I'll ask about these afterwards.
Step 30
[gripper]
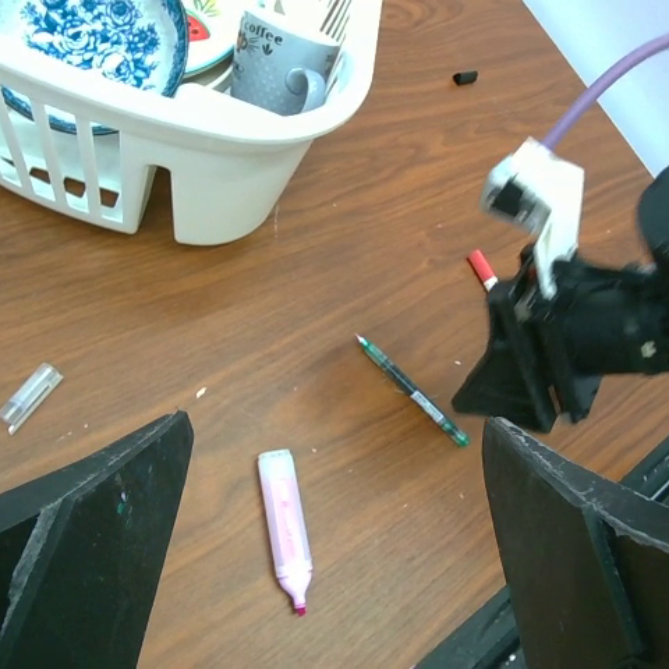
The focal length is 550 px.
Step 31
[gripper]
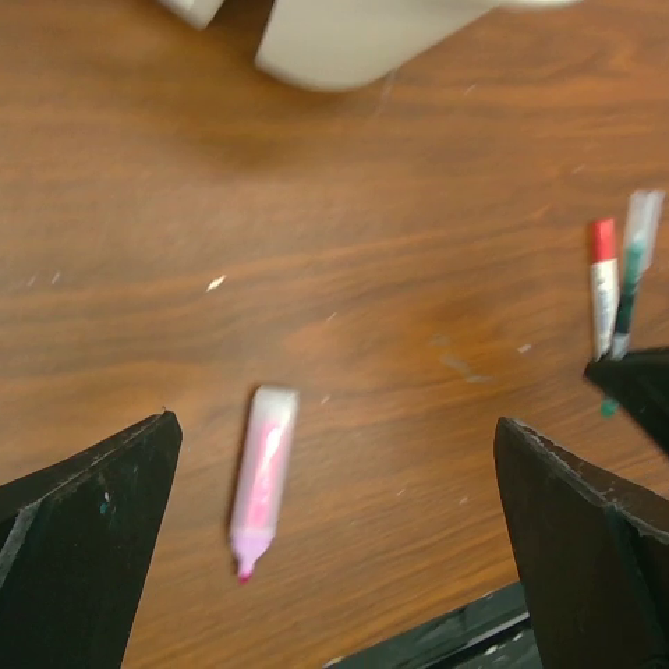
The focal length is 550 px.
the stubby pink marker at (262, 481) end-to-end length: 4.1 in
